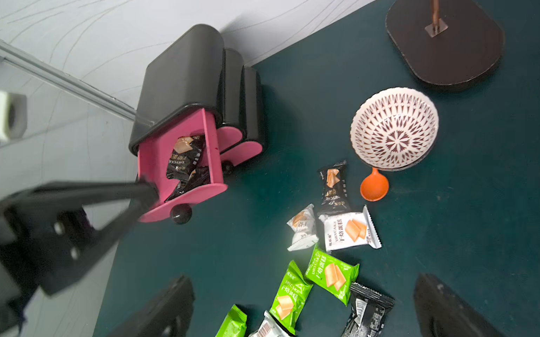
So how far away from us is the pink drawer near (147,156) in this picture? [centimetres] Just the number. 45.6
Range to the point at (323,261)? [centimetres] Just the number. 34.7
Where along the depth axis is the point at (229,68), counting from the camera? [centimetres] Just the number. 48.3
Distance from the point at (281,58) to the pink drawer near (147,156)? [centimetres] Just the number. 36.3
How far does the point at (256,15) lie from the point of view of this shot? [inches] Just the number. 20.5
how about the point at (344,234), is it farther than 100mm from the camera yes
